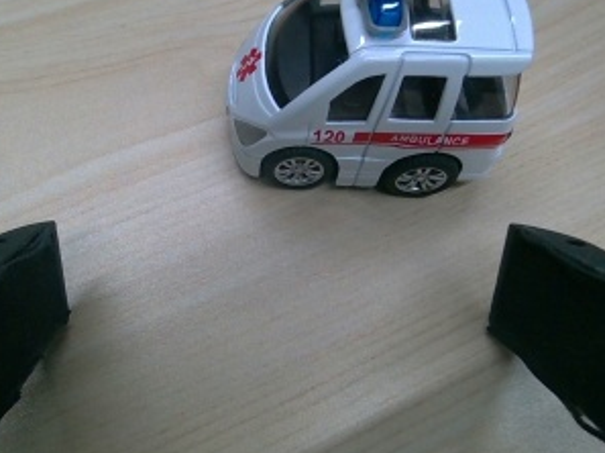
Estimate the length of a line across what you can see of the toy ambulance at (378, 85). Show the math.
Real size ≈ 5.9 cm
Edges: (229, 85), (518, 85)
Size in pixels = 518 - 229 = 289 px
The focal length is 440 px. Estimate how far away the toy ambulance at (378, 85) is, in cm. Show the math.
Depth = focal length * real size / size in pixels = 440 * 5.9 / 289 = 9.0 cm
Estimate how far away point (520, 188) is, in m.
0.110
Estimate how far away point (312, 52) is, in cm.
9.1
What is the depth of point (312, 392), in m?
0.090
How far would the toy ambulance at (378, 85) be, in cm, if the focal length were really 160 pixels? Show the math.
Depth = focal length * real size / size in pixels = 160 * 5.9 / 289 = 3.3 cm
